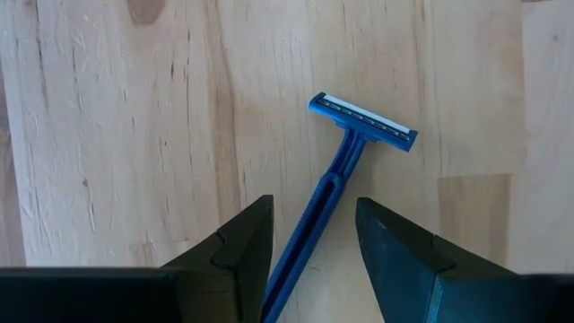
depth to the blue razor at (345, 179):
11.7 cm.
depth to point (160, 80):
12.3 cm.
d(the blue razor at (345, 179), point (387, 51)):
5.6 cm.
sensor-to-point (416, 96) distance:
12.1 cm.
